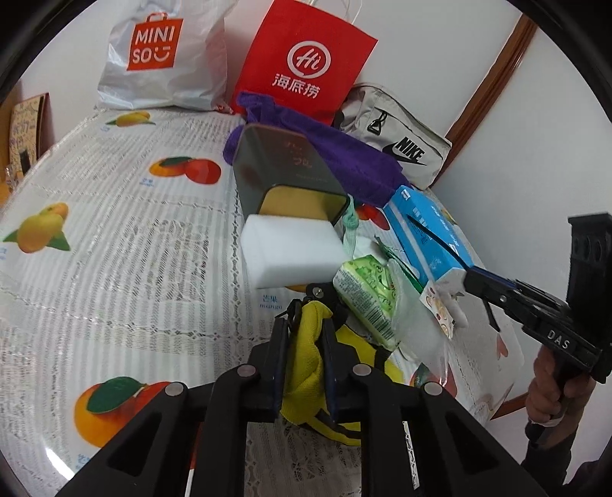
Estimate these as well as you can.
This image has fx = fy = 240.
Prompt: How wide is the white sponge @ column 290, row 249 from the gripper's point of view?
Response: Probably around 5.3 cm.

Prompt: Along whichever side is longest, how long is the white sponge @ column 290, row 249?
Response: Approximately 8.3 cm.

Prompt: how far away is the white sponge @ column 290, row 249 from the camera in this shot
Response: Close to 16.9 cm.

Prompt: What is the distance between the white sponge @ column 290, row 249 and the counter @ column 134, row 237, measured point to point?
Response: They're about 12.6 cm apart.

